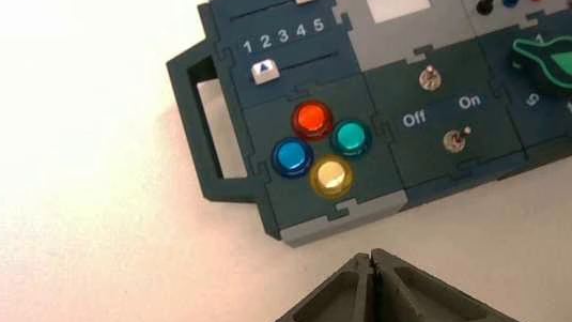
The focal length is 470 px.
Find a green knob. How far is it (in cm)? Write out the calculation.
Position in the image: (556, 60)
Opposite edges: (552, 39), (556, 92)
Span in pixels = √((556 − 552)² + (92 − 39)²) = 53 px
Real span ≈ 4.0 cm
Distance from the camera = focal length × real span ÷ span in pixels = 470 × 4.0 ÷ 53 = 35.5 cm
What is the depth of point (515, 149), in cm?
35.5
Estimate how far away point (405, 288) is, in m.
0.105
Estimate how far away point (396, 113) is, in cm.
35.9
